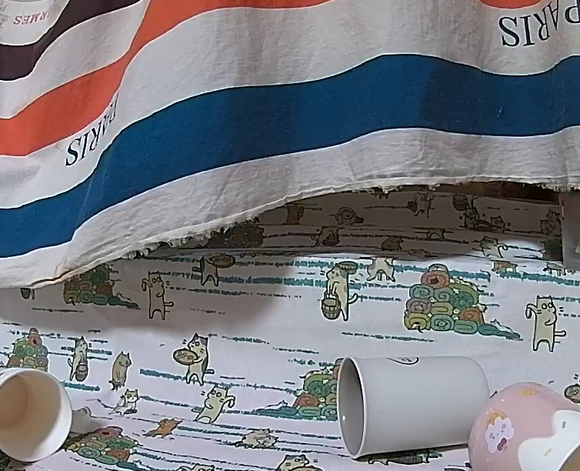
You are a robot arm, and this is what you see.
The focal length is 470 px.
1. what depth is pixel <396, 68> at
14.2 in
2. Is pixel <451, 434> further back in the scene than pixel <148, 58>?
no
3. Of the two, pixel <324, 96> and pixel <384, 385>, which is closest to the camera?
pixel <384, 385>
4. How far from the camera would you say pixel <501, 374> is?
15.3 in
